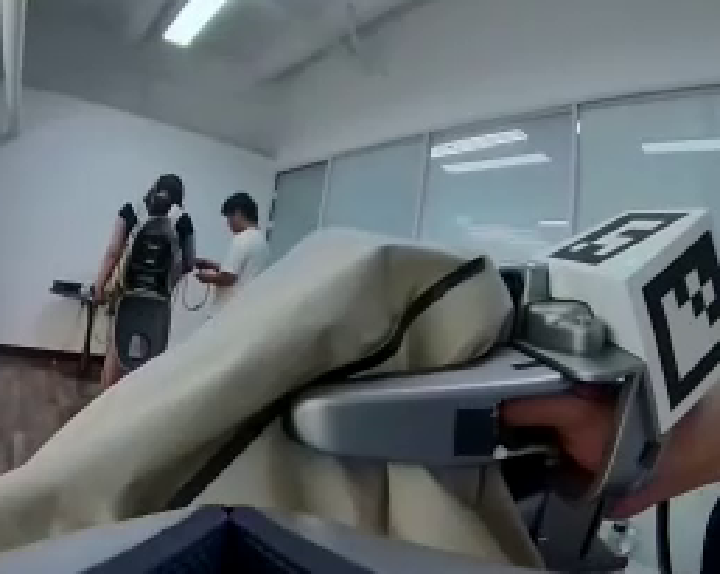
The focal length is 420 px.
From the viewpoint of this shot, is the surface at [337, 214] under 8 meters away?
Yes.
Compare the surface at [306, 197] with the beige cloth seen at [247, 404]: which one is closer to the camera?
The beige cloth seen at [247, 404].
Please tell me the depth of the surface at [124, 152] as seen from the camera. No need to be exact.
Around 3.6 meters.
